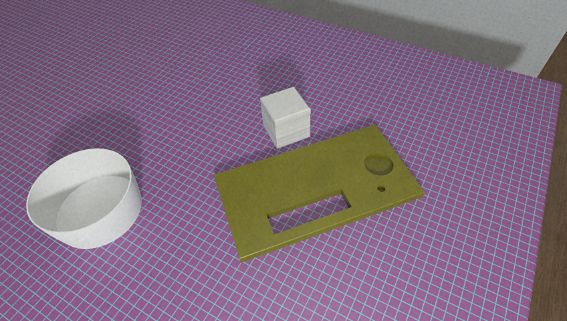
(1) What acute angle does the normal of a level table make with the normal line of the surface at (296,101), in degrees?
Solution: Approximately 0°
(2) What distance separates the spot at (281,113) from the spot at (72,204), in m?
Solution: Approximately 0.246 metres
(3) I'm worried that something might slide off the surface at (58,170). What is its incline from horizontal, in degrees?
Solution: Approximately 85°
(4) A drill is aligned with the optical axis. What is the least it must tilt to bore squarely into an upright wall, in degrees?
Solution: Approximately 52°
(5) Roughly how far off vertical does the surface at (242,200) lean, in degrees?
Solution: Approximately 90°
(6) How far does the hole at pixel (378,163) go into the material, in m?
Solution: Approximately 0.005 metres
